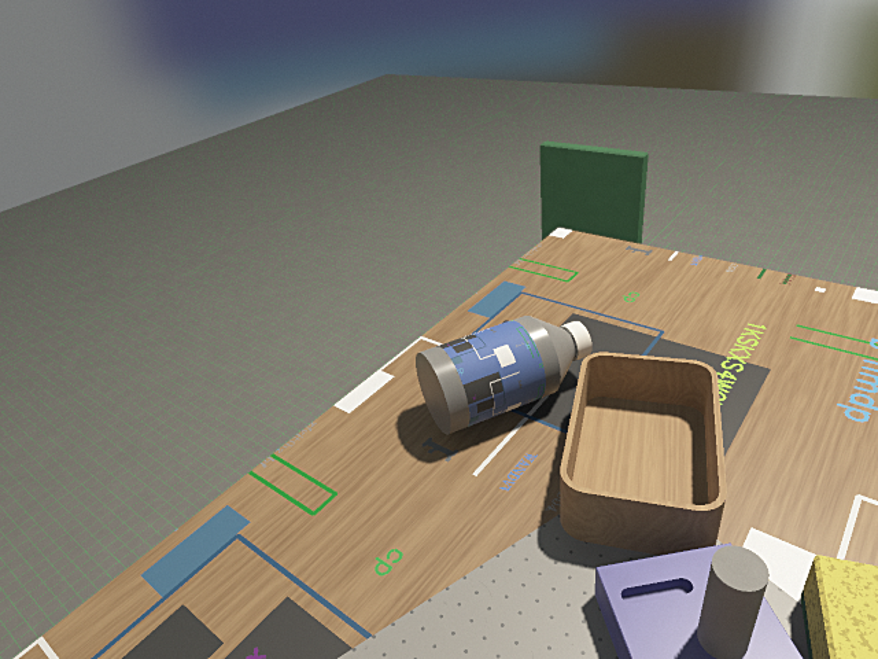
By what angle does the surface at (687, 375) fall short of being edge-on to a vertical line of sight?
~0 deg
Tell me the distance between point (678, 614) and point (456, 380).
~0.197 metres
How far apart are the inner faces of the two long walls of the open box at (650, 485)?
~0.084 metres
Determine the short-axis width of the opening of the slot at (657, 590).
~0.009 metres
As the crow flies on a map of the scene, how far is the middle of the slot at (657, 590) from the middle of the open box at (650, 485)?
~0.110 metres
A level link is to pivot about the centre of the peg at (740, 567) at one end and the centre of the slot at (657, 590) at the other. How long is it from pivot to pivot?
~0.035 metres
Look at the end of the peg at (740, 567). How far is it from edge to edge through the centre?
~0.022 metres
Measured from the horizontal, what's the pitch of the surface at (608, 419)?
~0 deg
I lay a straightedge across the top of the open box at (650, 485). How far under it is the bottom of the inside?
~0.040 metres
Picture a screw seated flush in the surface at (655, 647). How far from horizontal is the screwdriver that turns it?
~90 deg
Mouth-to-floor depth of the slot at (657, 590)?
~0.007 metres
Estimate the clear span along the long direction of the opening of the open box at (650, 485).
~0.130 metres
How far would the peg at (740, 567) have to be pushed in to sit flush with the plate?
~0.055 metres
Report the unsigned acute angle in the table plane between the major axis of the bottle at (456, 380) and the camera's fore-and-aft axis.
~70 deg
